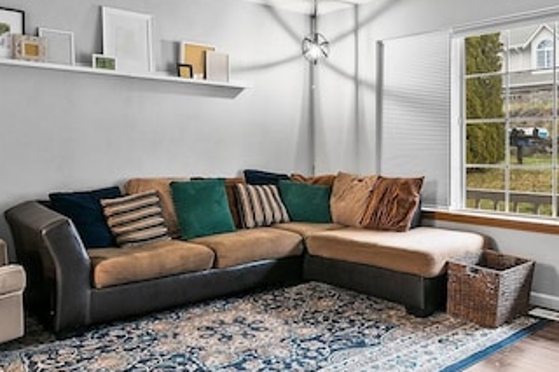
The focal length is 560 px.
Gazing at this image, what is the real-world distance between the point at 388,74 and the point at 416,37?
0.44 metres

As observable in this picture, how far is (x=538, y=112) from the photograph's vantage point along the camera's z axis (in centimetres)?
403

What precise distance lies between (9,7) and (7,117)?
757mm

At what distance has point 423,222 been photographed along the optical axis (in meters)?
4.59

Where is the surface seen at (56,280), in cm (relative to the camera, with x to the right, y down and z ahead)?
(-124, 52, 323)

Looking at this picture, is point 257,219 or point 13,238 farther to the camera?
point 257,219

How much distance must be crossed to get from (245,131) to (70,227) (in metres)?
2.25

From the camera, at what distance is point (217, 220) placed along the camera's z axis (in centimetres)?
433

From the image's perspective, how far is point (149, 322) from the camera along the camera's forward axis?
11.8 ft

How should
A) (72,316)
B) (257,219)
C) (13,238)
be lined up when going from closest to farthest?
1. (72,316)
2. (13,238)
3. (257,219)

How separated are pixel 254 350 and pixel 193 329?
20.7 inches

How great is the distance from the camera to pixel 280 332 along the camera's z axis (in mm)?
3351

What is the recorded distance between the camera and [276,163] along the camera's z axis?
5471mm

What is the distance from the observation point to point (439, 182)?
15.2 feet

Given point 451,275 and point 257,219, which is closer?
point 451,275

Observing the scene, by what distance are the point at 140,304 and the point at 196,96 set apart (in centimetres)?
203

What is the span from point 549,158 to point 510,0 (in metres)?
1.20

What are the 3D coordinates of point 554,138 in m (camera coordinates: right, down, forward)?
(2.01, -0.34, 3.94)

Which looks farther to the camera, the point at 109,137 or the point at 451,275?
the point at 109,137

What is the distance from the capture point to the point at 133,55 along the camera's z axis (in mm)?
4487

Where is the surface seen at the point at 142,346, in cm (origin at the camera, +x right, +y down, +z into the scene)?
(-75, 88, 317)

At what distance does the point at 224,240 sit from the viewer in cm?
403

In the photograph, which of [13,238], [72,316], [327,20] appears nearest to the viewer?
[72,316]
